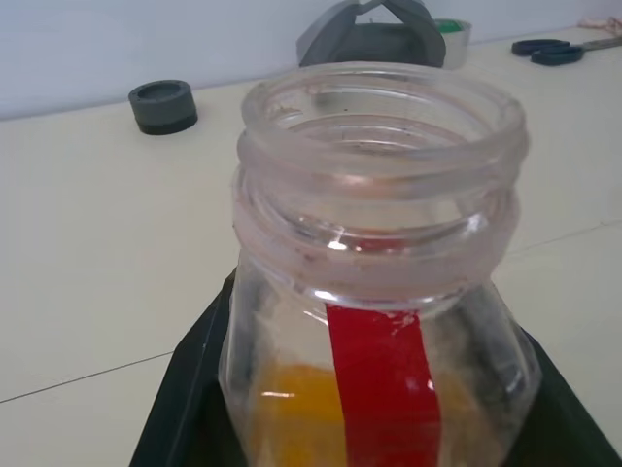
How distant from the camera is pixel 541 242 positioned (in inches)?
9.53

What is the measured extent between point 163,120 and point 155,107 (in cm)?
1.5

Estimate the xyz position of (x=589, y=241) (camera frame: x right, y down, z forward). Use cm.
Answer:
(18.1, 0.2, 24.8)

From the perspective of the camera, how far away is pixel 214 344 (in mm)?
65

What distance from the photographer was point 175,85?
0.43m

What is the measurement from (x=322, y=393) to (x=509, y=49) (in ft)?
2.12

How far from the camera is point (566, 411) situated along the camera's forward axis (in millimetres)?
67

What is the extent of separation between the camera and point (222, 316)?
6.7 cm

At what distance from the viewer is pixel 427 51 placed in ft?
1.44

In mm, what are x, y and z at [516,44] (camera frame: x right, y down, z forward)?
(291, -274, 536)

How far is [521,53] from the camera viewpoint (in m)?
0.53

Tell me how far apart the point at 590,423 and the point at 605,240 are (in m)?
0.23

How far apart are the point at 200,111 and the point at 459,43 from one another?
346 millimetres

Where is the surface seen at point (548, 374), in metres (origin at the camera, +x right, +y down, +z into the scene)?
(0.044, 0.025, 0.071)

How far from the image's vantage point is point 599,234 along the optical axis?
25.2 centimetres

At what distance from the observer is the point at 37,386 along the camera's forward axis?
0.648 ft
